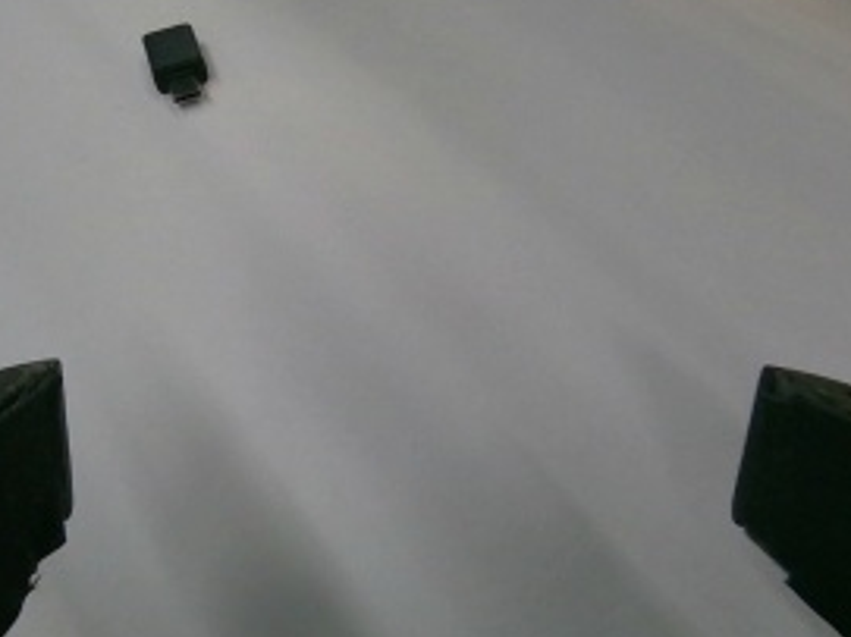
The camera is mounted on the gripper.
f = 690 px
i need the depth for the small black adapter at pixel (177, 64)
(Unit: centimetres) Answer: 18.0 centimetres.
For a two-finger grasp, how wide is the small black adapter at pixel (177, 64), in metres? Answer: 0.014 metres.
